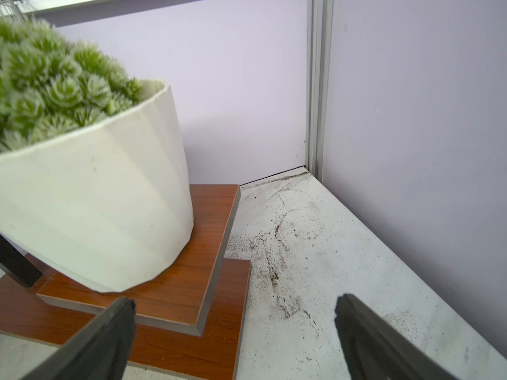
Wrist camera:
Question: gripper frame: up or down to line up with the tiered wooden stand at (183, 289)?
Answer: down

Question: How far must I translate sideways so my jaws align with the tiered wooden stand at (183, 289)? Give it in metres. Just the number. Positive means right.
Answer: -0.040

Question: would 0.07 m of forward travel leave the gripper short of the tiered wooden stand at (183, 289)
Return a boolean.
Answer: False

